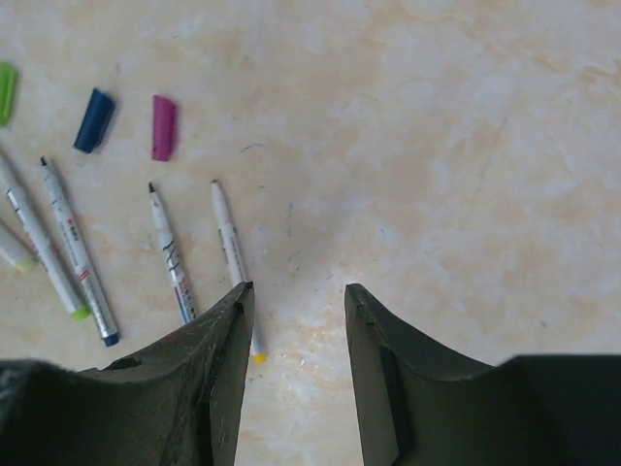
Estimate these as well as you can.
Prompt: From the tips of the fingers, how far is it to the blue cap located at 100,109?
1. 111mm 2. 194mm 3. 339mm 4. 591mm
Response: 2

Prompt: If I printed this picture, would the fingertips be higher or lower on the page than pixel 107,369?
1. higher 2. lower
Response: 1

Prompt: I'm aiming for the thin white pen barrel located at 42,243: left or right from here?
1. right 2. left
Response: 2

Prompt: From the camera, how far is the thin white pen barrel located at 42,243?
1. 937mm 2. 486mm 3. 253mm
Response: 3

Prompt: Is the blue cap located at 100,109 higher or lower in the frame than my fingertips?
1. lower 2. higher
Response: 2

